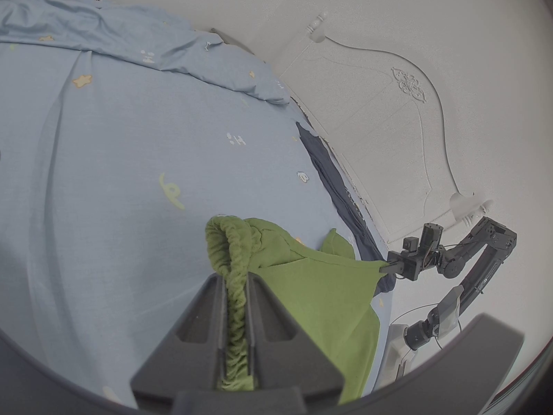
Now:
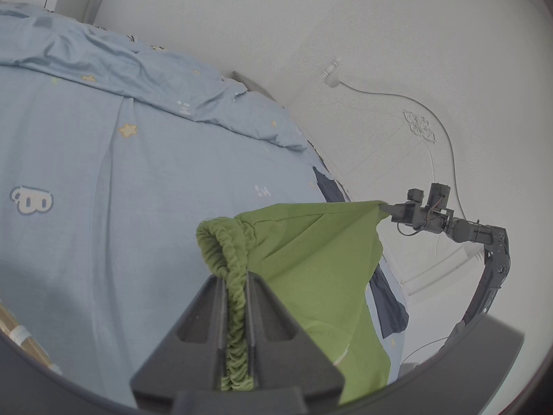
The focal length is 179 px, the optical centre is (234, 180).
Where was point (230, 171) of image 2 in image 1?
[198, 118]
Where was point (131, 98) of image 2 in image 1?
[89, 52]
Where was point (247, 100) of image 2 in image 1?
[222, 51]
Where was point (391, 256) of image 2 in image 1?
[377, 214]
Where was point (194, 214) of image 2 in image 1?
[151, 159]
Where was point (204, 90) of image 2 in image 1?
[171, 39]
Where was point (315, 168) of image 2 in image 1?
[298, 123]
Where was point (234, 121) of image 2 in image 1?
[205, 70]
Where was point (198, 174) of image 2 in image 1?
[159, 120]
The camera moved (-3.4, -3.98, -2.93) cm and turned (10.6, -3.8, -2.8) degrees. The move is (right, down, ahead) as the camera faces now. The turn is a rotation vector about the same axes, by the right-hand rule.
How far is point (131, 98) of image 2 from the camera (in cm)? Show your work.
Match in image 1: (89, 52)
Lens distortion: too large to triangulate
Estimated depth ≈ 33.9 cm
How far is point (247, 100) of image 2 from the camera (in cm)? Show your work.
Match in image 1: (222, 51)
Lens distortion: too large to triangulate
Estimated depth ≈ 63.6 cm
